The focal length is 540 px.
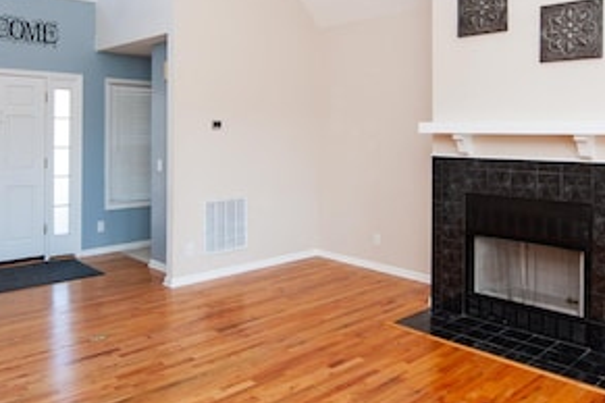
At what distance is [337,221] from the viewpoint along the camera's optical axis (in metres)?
6.30

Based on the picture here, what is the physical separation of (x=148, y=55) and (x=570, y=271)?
5118mm

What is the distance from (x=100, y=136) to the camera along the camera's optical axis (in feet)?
21.1

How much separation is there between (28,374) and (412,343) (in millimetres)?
2493

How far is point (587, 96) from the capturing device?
3647 mm

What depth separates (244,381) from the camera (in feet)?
11.1

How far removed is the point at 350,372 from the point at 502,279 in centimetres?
169

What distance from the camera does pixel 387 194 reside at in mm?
5754

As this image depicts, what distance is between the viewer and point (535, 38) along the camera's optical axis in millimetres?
3825

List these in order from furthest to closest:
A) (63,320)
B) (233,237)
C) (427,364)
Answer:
(233,237) > (63,320) > (427,364)

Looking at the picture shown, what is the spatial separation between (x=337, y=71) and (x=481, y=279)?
9.21 feet

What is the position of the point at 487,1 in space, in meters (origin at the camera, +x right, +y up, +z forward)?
(1.38, 1.53, 3.99)

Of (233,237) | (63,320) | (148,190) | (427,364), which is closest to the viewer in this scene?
(427,364)

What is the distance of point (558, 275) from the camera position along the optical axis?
4238 mm

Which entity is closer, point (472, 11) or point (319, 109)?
point (472, 11)

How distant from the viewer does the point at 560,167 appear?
3.90m

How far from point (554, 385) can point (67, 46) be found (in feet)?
18.8

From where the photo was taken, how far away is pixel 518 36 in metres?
3.90

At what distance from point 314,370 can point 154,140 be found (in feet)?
11.2

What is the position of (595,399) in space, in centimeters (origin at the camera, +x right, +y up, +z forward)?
(160, -106, 325)

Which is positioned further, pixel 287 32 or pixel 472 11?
pixel 287 32

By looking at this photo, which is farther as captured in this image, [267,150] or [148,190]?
[148,190]

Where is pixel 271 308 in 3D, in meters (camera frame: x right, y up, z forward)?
(-0.27, -0.85, 4.66)
